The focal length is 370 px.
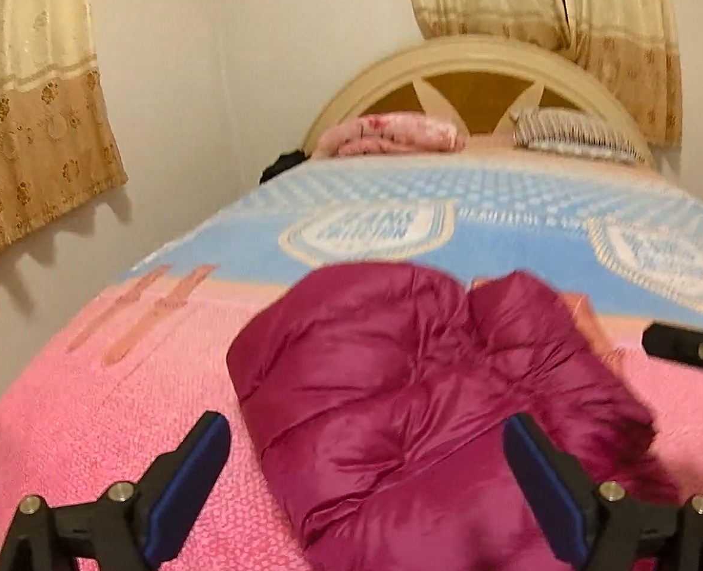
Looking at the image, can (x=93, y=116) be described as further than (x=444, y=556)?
Yes

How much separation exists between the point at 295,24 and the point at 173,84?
2.349 feet

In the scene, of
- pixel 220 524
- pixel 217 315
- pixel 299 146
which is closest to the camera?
pixel 220 524

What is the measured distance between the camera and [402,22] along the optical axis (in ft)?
4.861

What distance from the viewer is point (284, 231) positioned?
27.23 inches

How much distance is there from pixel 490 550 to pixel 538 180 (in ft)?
3.226

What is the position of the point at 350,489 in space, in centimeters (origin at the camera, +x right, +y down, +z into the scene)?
(-0.1, 10.0, 16.1)

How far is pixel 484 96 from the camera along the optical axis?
1.515m

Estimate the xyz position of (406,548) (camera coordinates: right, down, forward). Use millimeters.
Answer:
(23, 115, 129)

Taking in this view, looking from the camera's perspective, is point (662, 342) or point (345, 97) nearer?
point (662, 342)

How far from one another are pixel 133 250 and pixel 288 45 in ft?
4.363

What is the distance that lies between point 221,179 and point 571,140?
1.809 m

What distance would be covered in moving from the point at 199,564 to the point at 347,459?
5.34 inches

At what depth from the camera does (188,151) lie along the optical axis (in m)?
1.677

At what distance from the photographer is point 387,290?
0.973 feet

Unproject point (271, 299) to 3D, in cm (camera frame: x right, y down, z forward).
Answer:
(-10.3, 1.8, 46.6)

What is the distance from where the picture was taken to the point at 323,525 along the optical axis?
0.153 metres

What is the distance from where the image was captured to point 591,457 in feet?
0.546

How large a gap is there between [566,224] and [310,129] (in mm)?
1581

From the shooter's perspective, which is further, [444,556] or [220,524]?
[220,524]

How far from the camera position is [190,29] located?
148.2cm

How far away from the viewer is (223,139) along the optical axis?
75.86 inches

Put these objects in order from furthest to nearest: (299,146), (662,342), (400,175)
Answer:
(299,146) > (400,175) > (662,342)
